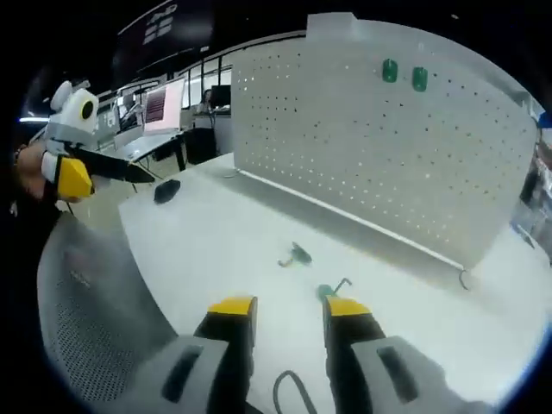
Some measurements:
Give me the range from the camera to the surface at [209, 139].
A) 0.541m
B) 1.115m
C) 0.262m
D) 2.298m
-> D)
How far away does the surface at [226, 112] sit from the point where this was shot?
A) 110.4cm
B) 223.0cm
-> B)
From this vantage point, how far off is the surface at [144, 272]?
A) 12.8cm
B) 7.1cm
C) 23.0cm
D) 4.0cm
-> C)
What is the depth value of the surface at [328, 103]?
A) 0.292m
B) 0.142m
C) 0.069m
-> A)
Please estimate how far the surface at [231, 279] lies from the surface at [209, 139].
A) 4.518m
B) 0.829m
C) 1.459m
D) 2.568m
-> D)
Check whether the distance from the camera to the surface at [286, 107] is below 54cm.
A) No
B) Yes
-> B)
